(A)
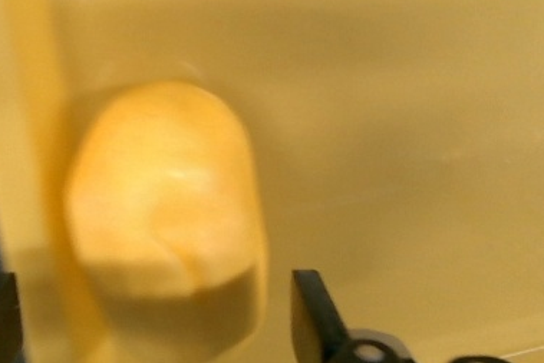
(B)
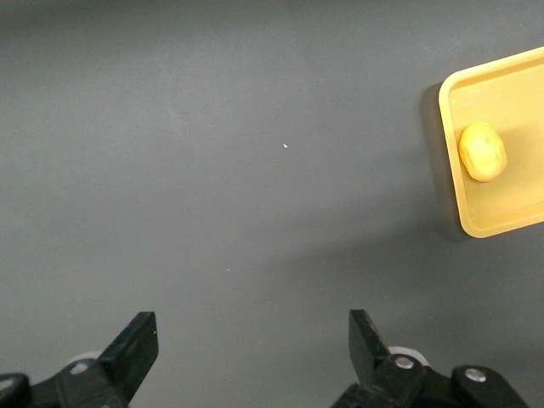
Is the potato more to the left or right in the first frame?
Left

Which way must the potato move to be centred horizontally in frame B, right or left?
Left

